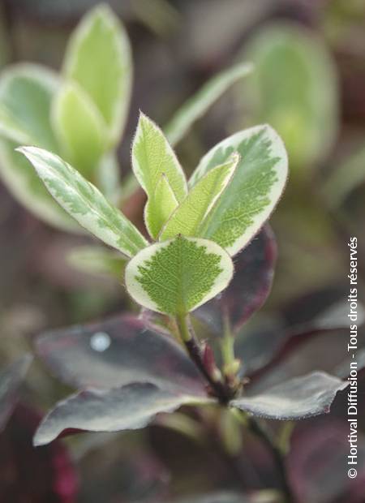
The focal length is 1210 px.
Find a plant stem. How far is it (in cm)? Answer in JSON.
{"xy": [226, 398], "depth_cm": 26.1}
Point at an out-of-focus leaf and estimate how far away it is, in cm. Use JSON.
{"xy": [110, 410], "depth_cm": 25.8}
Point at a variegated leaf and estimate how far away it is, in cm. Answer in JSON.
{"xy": [244, 186], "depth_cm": 24.8}
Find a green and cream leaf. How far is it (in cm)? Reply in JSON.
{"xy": [85, 202], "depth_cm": 23.3}
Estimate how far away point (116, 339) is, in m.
0.294
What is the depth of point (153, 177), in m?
0.245
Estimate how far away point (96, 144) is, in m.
0.335
